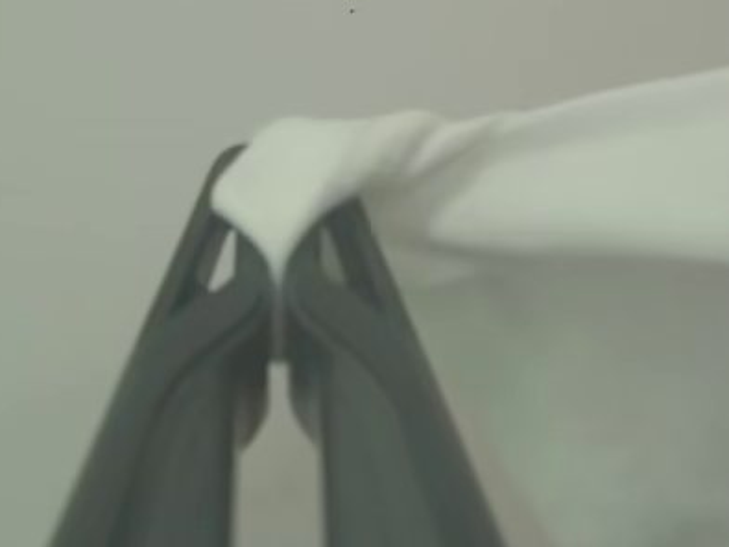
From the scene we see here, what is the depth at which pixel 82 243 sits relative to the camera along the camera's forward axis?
0.451 metres

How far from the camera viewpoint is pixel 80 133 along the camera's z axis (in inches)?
17.11

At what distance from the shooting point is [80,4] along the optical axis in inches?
16.44

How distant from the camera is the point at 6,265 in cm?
44.2

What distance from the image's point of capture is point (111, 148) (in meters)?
0.442

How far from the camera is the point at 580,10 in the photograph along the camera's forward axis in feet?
1.544

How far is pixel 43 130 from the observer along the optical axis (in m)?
0.430
